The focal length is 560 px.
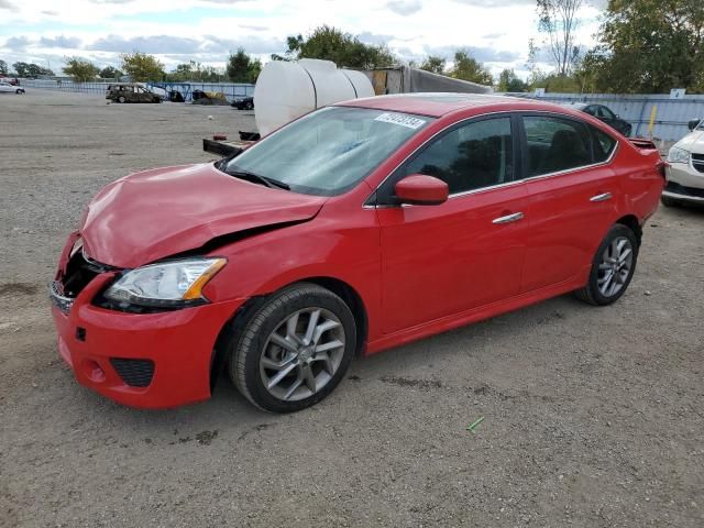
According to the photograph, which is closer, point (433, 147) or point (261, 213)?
point (261, 213)

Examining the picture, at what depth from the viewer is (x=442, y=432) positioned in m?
2.96

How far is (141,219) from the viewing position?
2916 millimetres

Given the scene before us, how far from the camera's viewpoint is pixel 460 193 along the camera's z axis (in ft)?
11.4

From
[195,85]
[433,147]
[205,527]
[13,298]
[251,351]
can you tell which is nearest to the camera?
[205,527]

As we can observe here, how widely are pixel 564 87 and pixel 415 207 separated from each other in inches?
1459

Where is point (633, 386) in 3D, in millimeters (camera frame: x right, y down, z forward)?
(1748, 763, 3512)

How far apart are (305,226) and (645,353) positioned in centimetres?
267

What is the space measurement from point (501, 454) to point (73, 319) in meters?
2.17

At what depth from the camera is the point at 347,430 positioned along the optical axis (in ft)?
9.66

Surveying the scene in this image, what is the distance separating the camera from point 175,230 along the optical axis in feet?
8.98

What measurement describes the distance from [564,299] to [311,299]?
9.33 ft

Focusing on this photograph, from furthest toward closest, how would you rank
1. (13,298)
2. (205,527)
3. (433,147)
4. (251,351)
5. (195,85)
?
(195,85)
(13,298)
(433,147)
(251,351)
(205,527)

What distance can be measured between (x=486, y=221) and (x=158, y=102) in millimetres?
49794

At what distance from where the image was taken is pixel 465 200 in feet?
11.4

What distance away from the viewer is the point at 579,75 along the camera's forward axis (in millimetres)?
28938

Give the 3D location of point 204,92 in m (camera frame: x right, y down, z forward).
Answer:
(-13.04, -15.07, 49.75)

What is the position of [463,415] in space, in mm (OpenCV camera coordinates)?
(618, 837, 3125)

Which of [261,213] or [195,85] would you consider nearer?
[261,213]

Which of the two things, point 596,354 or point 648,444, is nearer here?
point 648,444

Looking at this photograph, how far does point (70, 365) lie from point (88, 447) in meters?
0.41

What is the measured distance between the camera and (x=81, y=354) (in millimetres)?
2670

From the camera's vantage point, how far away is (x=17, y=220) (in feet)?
21.8
